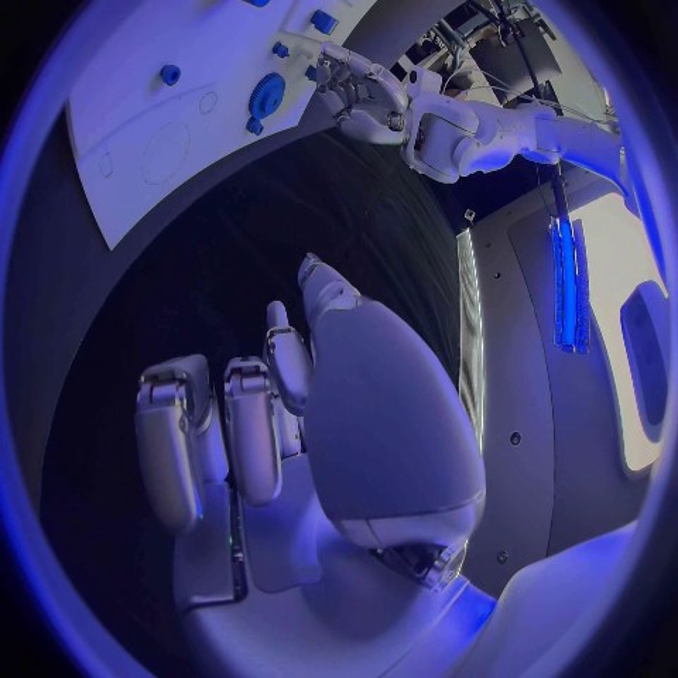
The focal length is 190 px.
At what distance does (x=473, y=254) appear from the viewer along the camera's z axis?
2123 millimetres

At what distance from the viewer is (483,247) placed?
79.53 inches

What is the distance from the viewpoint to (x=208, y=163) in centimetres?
18.6

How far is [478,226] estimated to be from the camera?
232.6 centimetres

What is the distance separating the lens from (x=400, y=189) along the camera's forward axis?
161.4cm

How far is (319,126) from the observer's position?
16.21 inches

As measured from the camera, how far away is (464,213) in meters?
2.449

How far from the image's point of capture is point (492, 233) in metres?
1.990

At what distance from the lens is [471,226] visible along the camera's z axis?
248.6 centimetres

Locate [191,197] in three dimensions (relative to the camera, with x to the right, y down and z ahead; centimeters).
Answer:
(-22.2, -17.7, 21.6)
